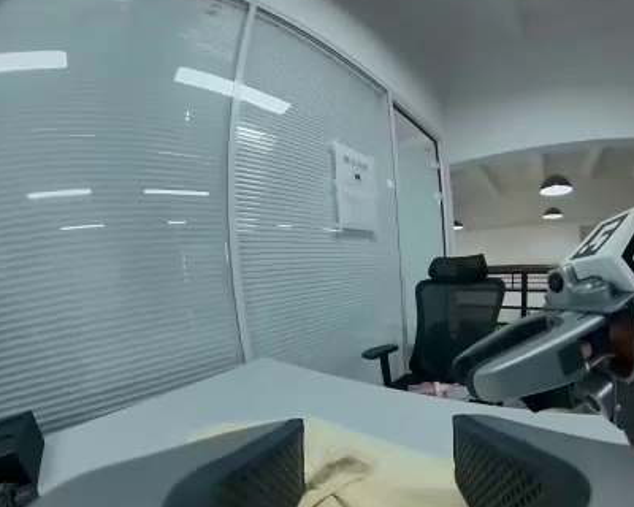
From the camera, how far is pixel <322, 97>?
1208 millimetres

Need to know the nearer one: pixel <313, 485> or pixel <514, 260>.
pixel <313, 485>

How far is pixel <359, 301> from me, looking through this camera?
1230 millimetres

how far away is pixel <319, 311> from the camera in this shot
1060 millimetres

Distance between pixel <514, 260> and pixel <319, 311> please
3577 millimetres

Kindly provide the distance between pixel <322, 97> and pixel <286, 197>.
628 millimetres

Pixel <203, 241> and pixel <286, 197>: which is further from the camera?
pixel <286, 197>

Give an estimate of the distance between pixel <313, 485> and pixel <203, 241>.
758 millimetres

